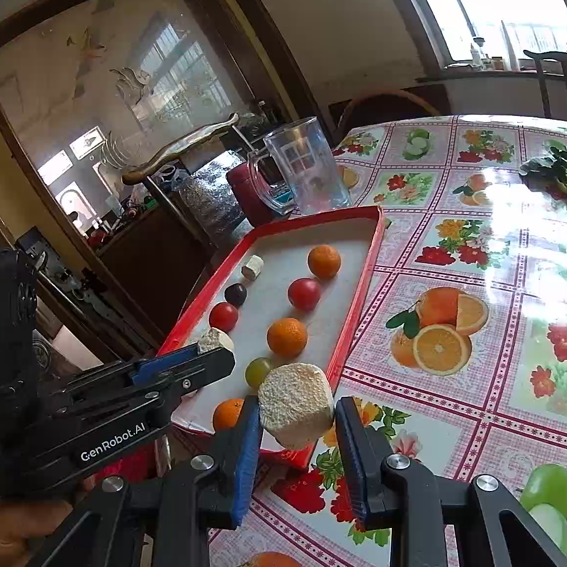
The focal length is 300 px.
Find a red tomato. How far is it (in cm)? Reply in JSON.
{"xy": [304, 292], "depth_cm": 28.4}
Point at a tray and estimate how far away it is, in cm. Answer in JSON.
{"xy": [353, 230], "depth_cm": 35.8}
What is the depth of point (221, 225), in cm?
79.8
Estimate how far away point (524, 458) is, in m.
0.129
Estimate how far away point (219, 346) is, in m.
0.189
